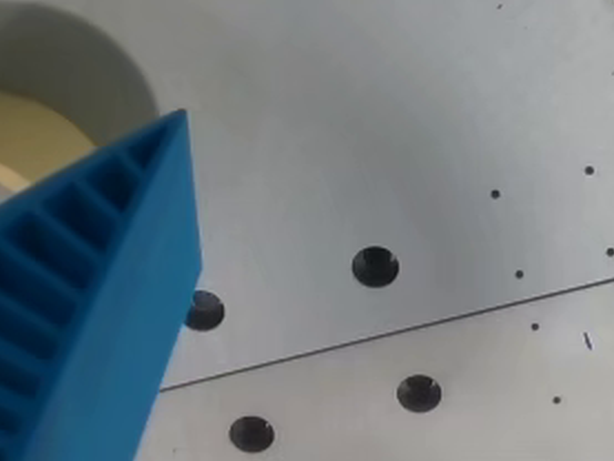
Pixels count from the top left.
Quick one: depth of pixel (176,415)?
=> 55.6 cm
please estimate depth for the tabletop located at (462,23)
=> 46.4 cm
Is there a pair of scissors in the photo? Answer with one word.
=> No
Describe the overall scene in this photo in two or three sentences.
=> A blue, ribbed, wedge-shaped gripper finger reaches in from the left over a pale grey, flat surface. The surface has several dark round holes, some smaller dots and a thin dark seam running across it. Part of a round object with a yellowish interior shows at the upper left.
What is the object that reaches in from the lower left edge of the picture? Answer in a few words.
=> A blue ribbed gripper finger
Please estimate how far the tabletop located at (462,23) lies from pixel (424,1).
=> 1.6 cm
